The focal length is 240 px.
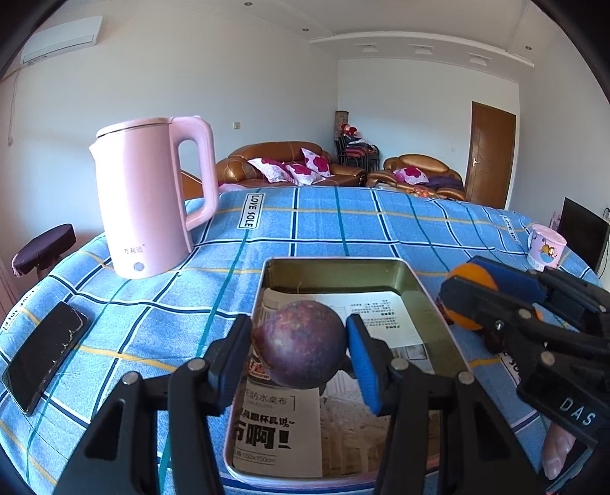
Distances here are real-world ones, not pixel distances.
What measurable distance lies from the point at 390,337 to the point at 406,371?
0.141 meters

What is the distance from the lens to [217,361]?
78mm

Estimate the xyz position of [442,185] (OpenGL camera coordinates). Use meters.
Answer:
(2.145, 1.114, -2.856)

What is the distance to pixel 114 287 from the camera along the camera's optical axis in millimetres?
248

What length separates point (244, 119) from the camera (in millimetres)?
2435

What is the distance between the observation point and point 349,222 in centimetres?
39.1

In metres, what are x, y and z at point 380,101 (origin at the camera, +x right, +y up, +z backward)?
(1.522, 2.946, -3.383)

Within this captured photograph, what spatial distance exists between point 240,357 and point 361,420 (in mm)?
106

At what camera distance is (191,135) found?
26.5 centimetres

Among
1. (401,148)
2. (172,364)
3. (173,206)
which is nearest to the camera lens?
(172,364)

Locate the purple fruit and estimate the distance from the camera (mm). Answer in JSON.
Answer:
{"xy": [301, 343], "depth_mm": 98}

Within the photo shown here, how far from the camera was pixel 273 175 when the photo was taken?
2.223 metres

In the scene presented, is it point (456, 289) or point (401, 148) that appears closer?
point (456, 289)

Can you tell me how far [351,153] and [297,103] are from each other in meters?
1.271

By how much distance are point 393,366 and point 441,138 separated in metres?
4.445

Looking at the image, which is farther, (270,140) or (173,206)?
(270,140)

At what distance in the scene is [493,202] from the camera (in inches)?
117.69

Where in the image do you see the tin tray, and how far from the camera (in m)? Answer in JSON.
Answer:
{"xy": [339, 267], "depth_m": 0.244}

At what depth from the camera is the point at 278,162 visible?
2.653 meters
